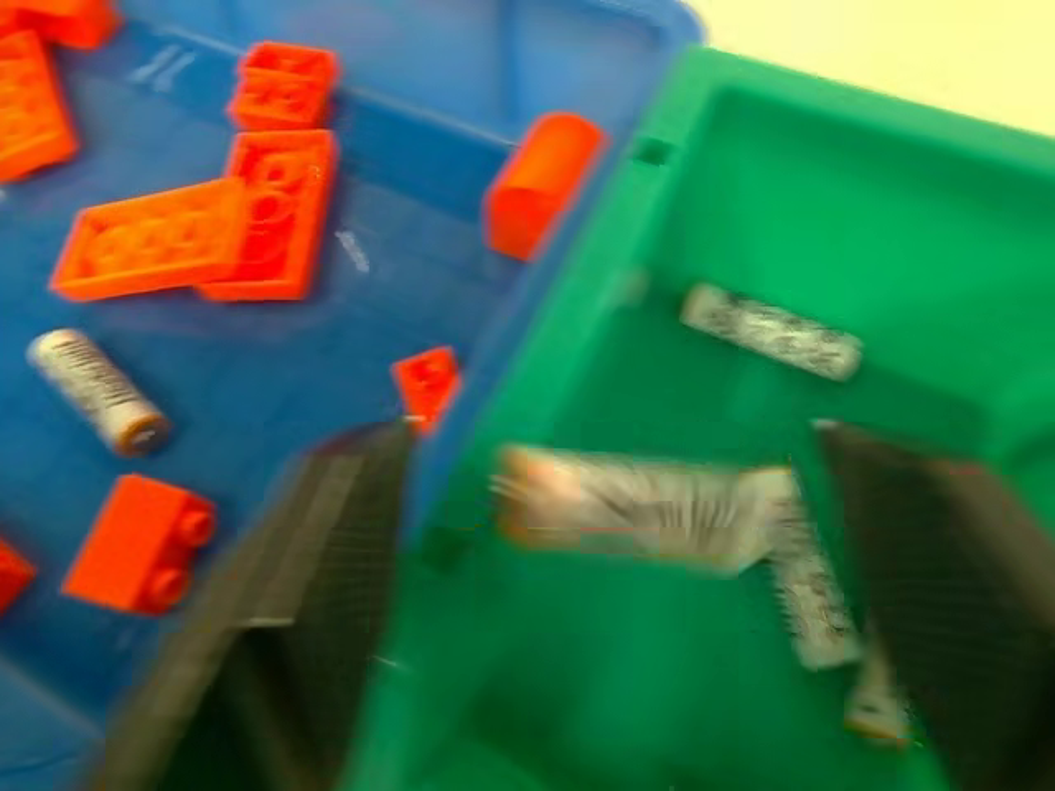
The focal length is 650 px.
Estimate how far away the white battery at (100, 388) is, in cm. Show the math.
Actual span ≈ 1.5 cm
Opposite edges: (78, 411), (119, 371)
Span in the image = sqrt((119 - 78)^2 + (411 - 371)^2) = 57 px
Distance = focal length * actual span / span in the image = 650 * 1.5 / 57 = 17.1 cm
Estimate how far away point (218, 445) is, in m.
0.182
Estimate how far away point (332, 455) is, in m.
0.076
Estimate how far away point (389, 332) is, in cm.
19.6
